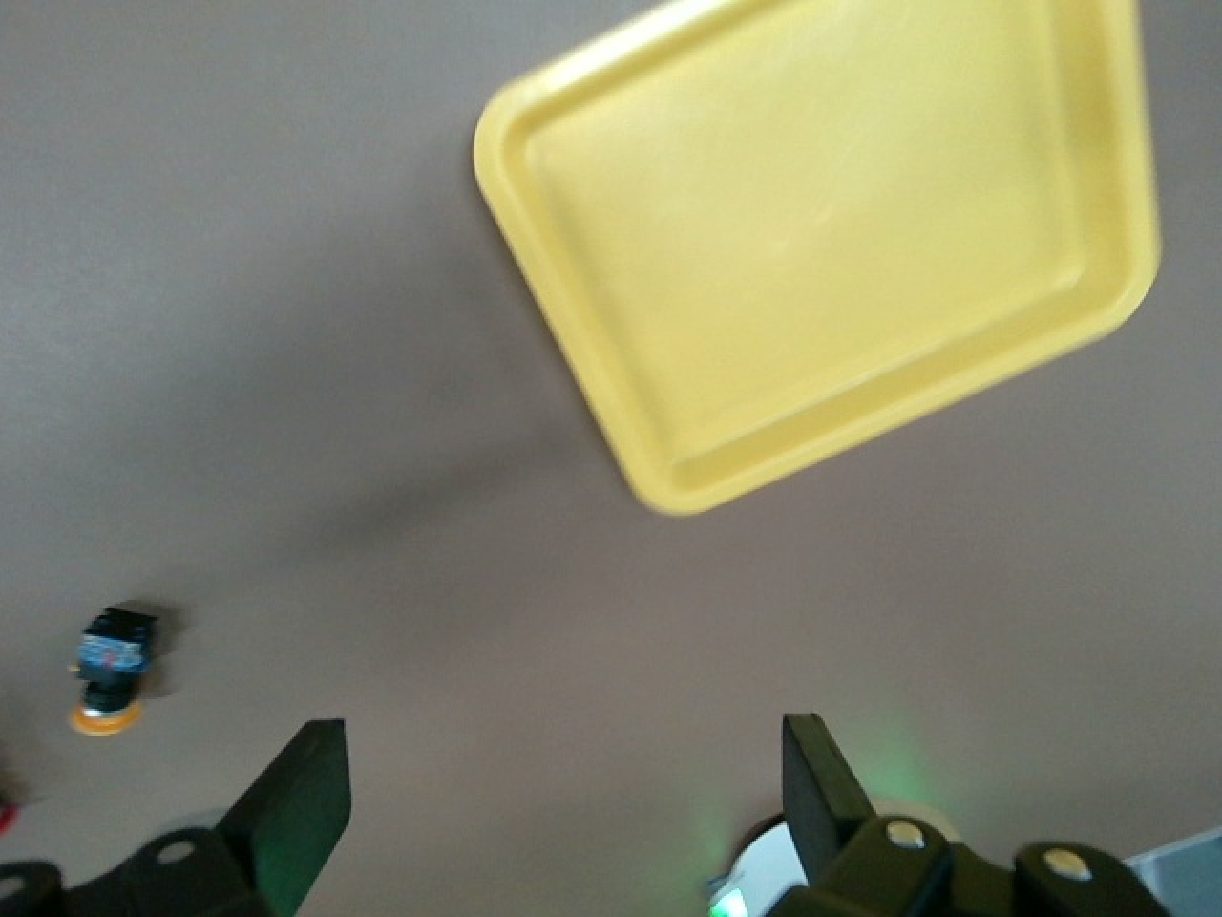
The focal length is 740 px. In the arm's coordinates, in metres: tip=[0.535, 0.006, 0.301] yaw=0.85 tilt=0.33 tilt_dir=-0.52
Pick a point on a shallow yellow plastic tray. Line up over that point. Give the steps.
Shallow yellow plastic tray: at (795, 220)
Going straight down, the gripper lands at: (556, 347)
Offset right in the picture ≈ 0.139 m
Offset up in the picture ≈ 0.070 m
Picture right, in the arm's axes = (cos(yaw), sin(yaw)) = (cos(0.85), sin(0.85)) = (0.660, 0.751)
Picture up, in the arm's axes = (-sin(yaw), cos(yaw)) = (-0.751, 0.660)
Move = offset right * picture right + offset up * picture up = 0.139 * (0.660, 0.751) + 0.070 * (-0.751, 0.660) = (0.039, 0.151) m
Goal = tip + move = (0.535, 0.006) + (0.039, 0.151) = (0.574, 0.157) m
Distance to move = sqrt(0.039^2 + 0.151^2) = 0.156 m
Lined up already (within 0.02 m)? 0.156 >= 0.02, so no
